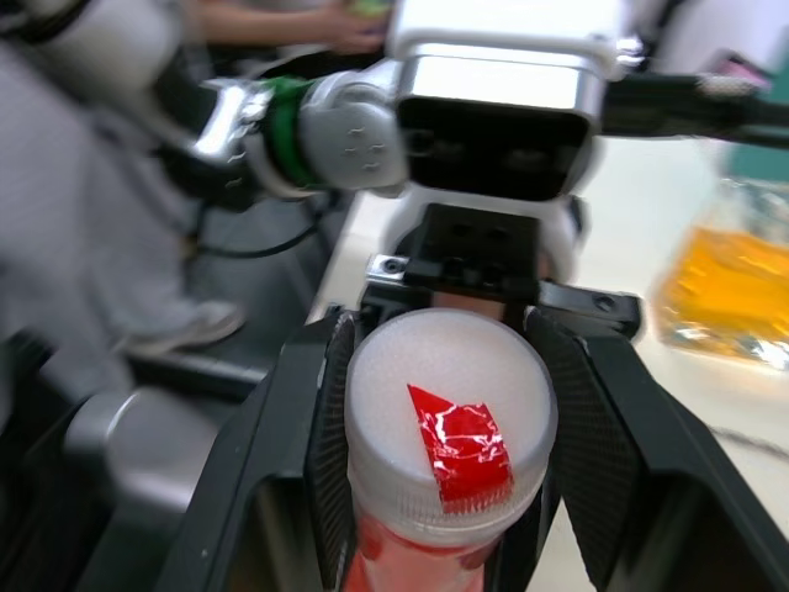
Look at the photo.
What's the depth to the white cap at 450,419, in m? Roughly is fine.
0.08 m.
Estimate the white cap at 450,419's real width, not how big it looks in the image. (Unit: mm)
33 mm.
